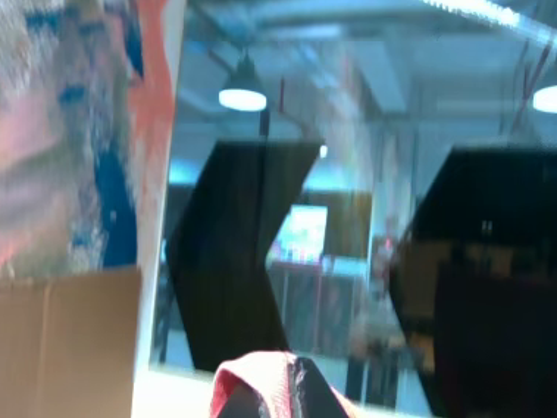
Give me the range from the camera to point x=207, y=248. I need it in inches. Approximately 34.4 in.
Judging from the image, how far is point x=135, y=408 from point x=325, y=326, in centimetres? ~38.6 cm
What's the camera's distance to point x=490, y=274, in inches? It's about 28.0 in away.
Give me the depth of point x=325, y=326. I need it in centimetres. That's 79.1 cm.
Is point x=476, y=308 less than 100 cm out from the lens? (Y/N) Y
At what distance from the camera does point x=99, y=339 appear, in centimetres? Approximately 76.2 cm.
